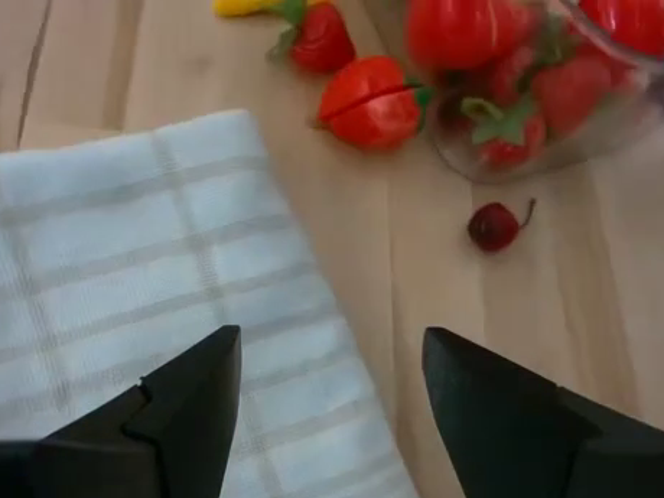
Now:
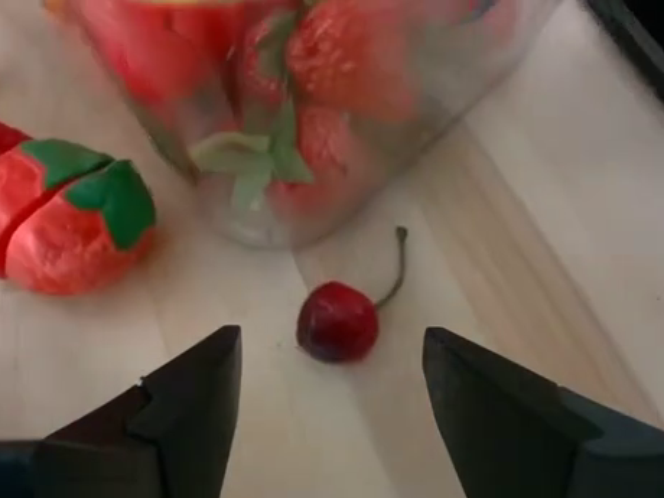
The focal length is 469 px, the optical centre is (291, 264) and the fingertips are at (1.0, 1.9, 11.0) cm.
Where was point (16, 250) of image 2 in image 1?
[370, 107]
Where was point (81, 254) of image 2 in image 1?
[401, 125]
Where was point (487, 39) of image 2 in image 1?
[622, 122]
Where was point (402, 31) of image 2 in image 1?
[599, 97]
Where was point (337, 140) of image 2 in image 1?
[539, 134]
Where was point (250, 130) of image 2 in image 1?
[497, 106]
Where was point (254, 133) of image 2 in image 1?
[498, 108]
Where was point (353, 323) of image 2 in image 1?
[499, 232]
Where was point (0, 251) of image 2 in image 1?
[354, 104]
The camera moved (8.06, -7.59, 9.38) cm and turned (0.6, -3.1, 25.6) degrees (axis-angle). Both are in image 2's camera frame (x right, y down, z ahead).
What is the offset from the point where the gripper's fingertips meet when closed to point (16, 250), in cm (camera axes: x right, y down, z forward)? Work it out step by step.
Match in image 1: (370, 107)
Lens distortion: small
Without the rotation = (370, 107) rotated by (-0.6, 3.1, -25.6) degrees = (320, 87)
Shift in x = 320 - 16 = 304 px
Pixels from centre = 320 - 291 = 29 px
Depth = (focal length * move right - pixels from centre * move ahead) / shift = (469 * 8.06 - 29 * 9.38) / 304 = (3780.14 - 272.02) / 304 = 3508.12 / 304 = 11.5 cm
Right of the camera = (x - centre x) * depth / focal length = (16 - 291) * 11.5 / 469 = -6.7 cm
Down from the camera = (y - centre y) * depth / focal length = (250 - 264) * 11.5 / 469 = -0.3 cm
From the fingertips = (right, down, depth) - fingertips = (-6.7, -0.3, 11.5) - (1.0, 1.9, 11.0) = (-7.7, -2.2, 0.5) cm
Is that point where the fingertips would close? no
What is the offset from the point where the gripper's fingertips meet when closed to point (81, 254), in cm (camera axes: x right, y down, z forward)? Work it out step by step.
Match in image 1: (401, 125)
Lens distortion: small
Without the rotation = (401, 125) rotated by (-0.6, 3.1, -25.6) degrees = (356, 89)
Shift in x = 356 - 81 = 275 px
Pixels from centre = 356 - 291 = 65 px
Depth = (focal length * move right - pixels from centre * move ahead) / shift = (469 * 8.06 - 65 * 9.38) / 275 = (3780.14 - 609.7) / 275 = 3170.44 / 275 = 11.5 cm
Right of the camera = (x - centre x) * depth / focal length = (81 - 291) * 11.5 / 469 = -5.1 cm
Down from the camera = (y - centre y) * depth / focal length = (254 - 264) * 11.5 / 469 = -0.2 cm
From the fingertips = (right, down, depth) - fingertips = (-5.1, -0.2, 11.5) - (1.0, 1.9, 11.0) = (-6.1, -2.1, 0.5) cm
Is that point where the fingertips would close? no
